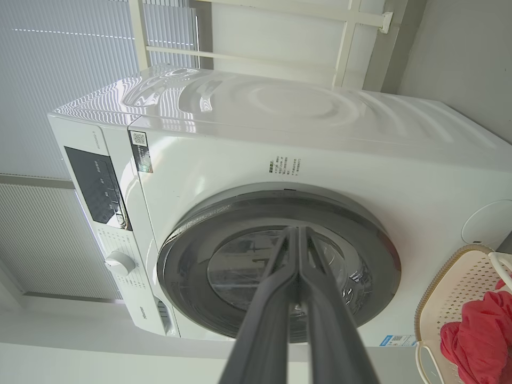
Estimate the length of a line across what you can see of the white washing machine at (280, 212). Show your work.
Actual size ≈ 76.7 cm
Edge pixels: (77, 190), (504, 238)
Size in pixels = √((504 − 77)² + (238 − 190)²) = 430 px
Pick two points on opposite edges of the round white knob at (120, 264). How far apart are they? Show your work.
Actual size ≈ 5.2 cm
Edge pixels: (109, 254), (129, 272)
Size in pixels = √((129 − 109)² + (272 − 254)²) = 27 px
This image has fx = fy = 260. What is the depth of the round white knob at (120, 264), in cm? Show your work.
Depth = focal length × actual size ÷ size in pixels = 260 × 5.2 ÷ 27 = 50.1 cm
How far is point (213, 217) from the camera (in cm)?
40.6
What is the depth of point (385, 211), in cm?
44.5
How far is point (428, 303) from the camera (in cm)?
56.6
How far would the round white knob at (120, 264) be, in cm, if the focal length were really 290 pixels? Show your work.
Depth = focal length × actual size ÷ size in pixels = 290 × 5.2 ÷ 27 = 55.9 cm
